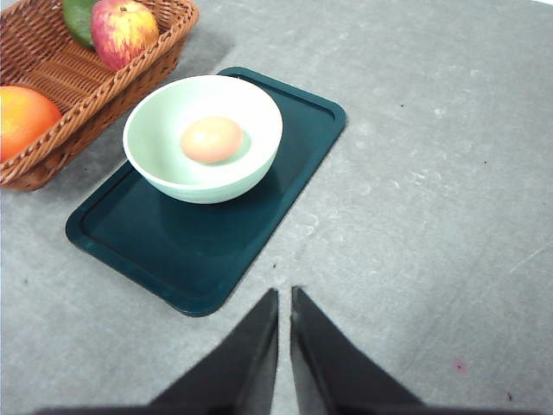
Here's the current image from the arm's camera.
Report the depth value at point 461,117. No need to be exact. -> 43 centimeters
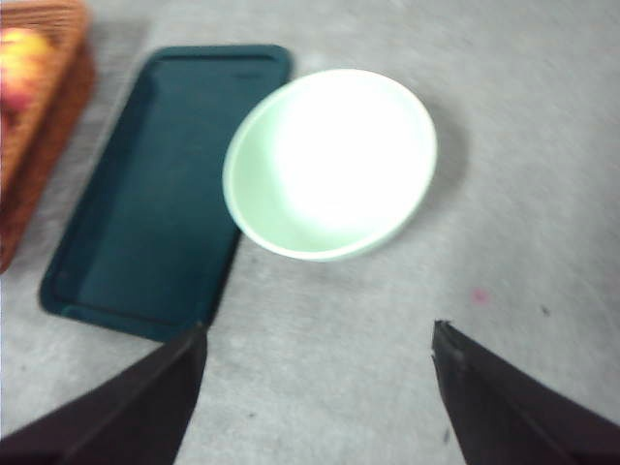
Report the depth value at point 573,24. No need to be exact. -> 33 centimeters
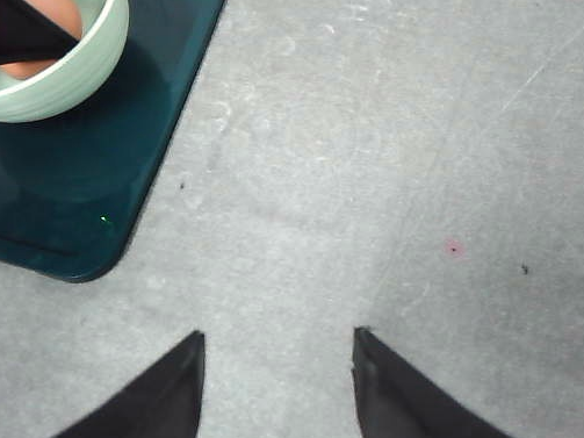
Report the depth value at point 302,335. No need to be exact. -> 27 centimeters
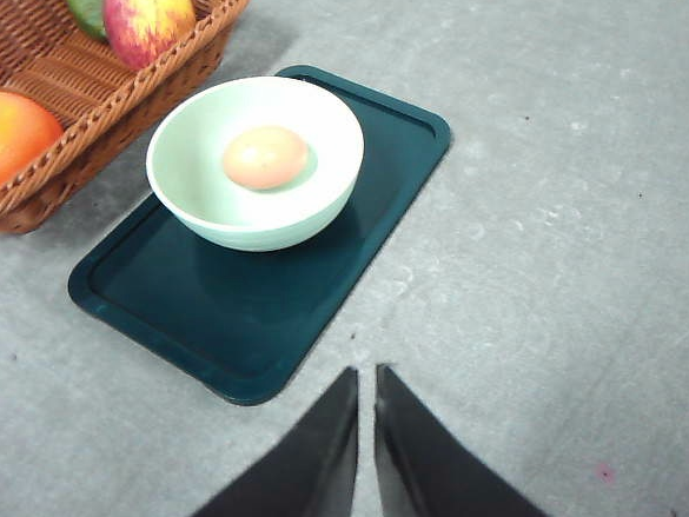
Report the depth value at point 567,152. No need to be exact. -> 41 centimeters
